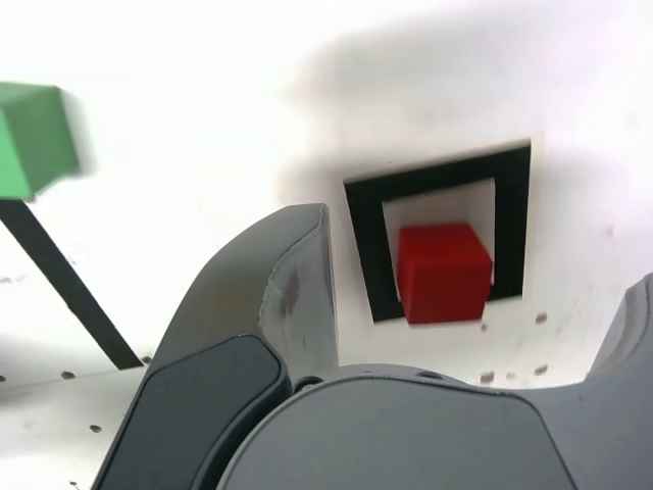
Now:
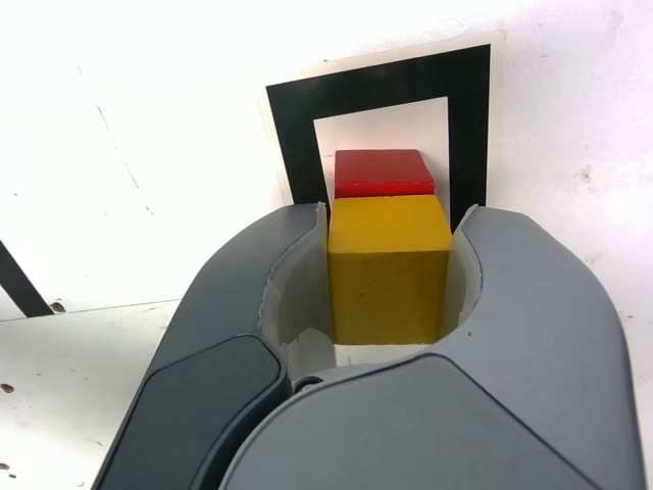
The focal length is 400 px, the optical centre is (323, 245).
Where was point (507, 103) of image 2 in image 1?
[541, 186]
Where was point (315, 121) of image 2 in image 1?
[383, 202]
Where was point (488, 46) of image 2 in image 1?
[528, 146]
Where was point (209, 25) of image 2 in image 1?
[297, 139]
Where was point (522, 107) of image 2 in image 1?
[553, 188]
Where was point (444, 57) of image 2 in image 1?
[490, 155]
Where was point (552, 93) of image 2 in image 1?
[578, 177]
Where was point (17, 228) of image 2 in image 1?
[118, 298]
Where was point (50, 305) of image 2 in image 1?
[141, 359]
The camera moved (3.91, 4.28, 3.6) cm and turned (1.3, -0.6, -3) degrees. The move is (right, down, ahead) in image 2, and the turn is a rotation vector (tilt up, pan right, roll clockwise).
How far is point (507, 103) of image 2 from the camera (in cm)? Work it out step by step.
Match in image 1: (541, 186)
Lens distortion: small
Without the rotation = (541, 186) rotated by (-1.3, 0.6, 3) degrees = (548, 207)
Shift in y = 207 - 103 = 104 px
Pixels from centre = 207 - 245 = -38 px
Depth = (focal length * move down - pixels from centre * move ahead) / shift = (400 * 4.28 - (-38) * 3.6) / 104 = (1712 - (-136.8)) / 104 = 1848.8 / 104 = 17.8 cm
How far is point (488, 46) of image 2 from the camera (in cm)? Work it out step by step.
Match in image 1: (528, 146)
Lens distortion: small
Without the rotation = (528, 146) rotated by (-1.3, 0.6, 3) degrees = (537, 166)
Shift in y = 166 - 46 = 120 px
Pixels from centre = 166 - 245 = -79 px
Depth = (focal length * move down - pixels from centre * move ahead) / shift = (400 * 4.28 - (-79) * 3.6) / 120 = (1712 - (-284.4)) / 120 = 1996.4 / 120 = 16.6 cm
